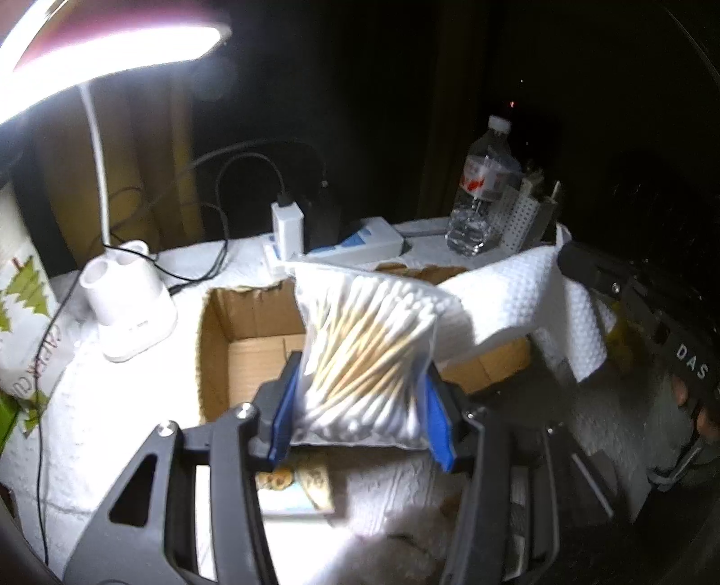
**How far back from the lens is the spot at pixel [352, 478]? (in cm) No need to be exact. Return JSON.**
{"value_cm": 18}

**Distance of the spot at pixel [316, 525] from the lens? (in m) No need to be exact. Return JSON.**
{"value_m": 0.14}

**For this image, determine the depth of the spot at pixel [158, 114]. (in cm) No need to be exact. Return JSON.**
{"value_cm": 26}

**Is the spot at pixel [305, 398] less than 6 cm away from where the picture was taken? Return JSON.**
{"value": false}

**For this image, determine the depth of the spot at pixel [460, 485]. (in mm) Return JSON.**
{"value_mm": 176}

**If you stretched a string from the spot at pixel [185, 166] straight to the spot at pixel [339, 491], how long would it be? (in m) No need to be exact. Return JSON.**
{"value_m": 0.48}

